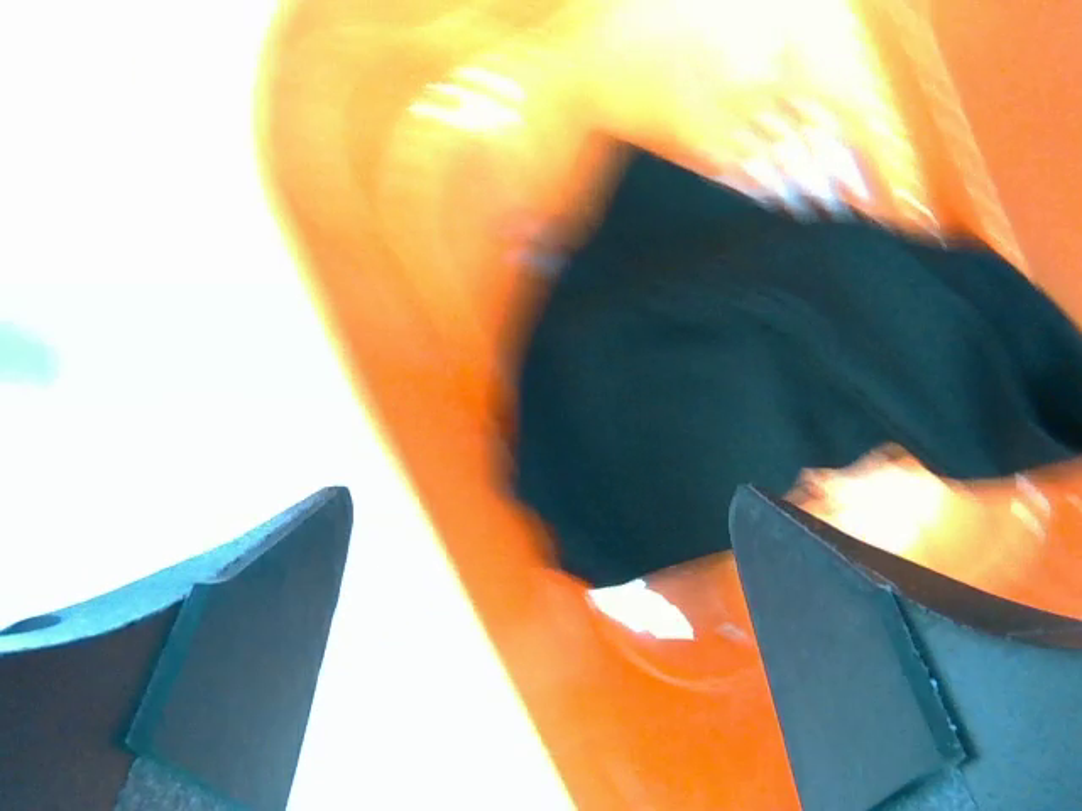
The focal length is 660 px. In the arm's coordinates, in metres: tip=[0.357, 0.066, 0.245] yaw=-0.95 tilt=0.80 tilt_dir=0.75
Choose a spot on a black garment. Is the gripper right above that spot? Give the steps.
Black garment: pixel (722, 345)
Where the gripper would land: (596, 420)
Offset right in the image ≈ 0.065 m
Offset up in the image ≈ 0.039 m
Image right, in the arm's axes = (cos(yaw), sin(yaw)) = (cos(-0.95), sin(-0.95)) = (0.582, -0.813)
Image up, in the arm's axes = (-sin(yaw), cos(yaw)) = (0.813, 0.582)
Move = offset right × image right + offset up × image up = 0.065 × (0.582, -0.813) + 0.039 × (0.813, 0.582) = (0.070, -0.030) m
New position = tip + move = (0.357, 0.066) + (0.070, -0.030) = (0.427, 0.036) m
Distance to move = √(0.070² + (-0.030)²) = 0.076 m
Lined up (within 0.02 m)? 0.076 ≥ 0.02, so no
